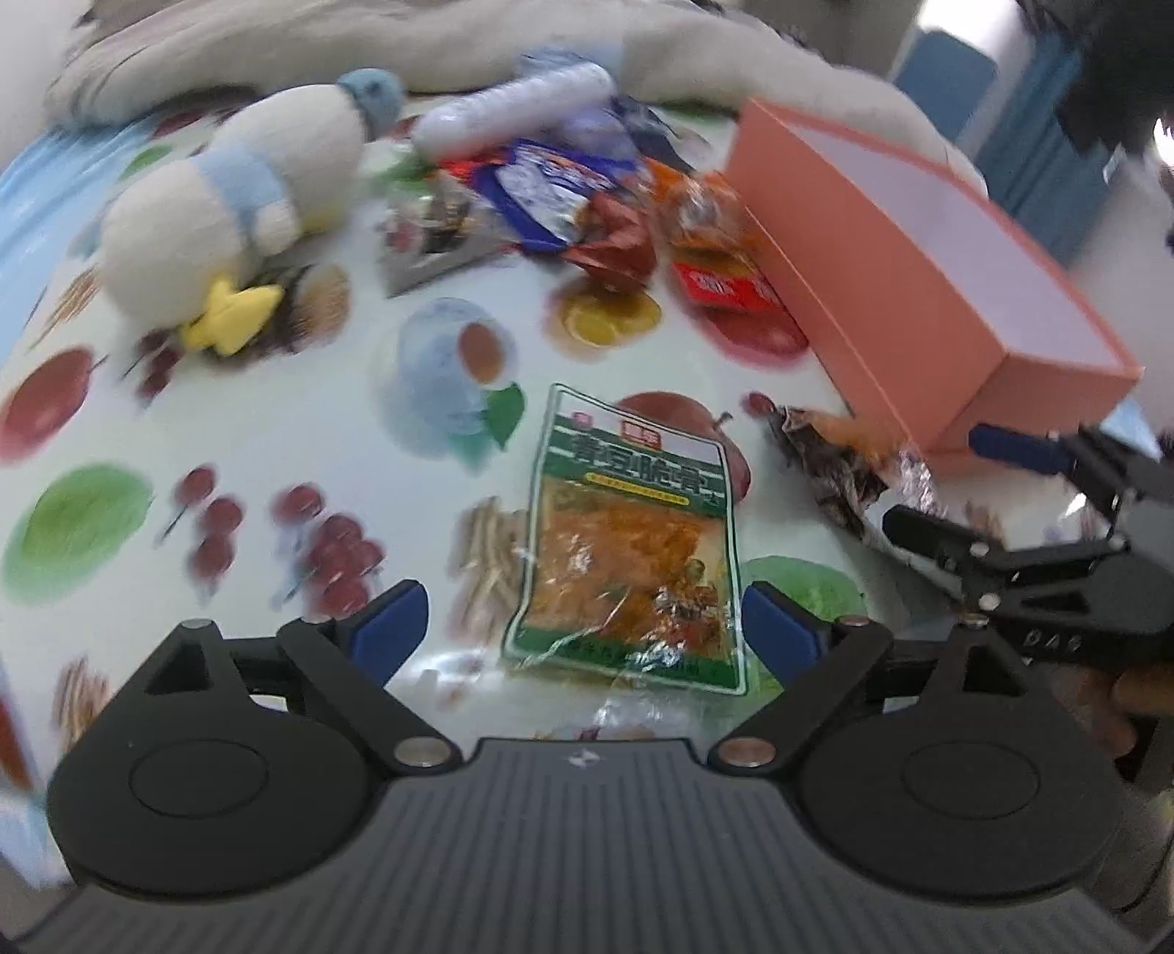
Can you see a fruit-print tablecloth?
yes
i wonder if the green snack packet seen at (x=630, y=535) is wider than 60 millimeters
yes
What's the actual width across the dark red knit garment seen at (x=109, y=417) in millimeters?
I can't see the dark red knit garment here.
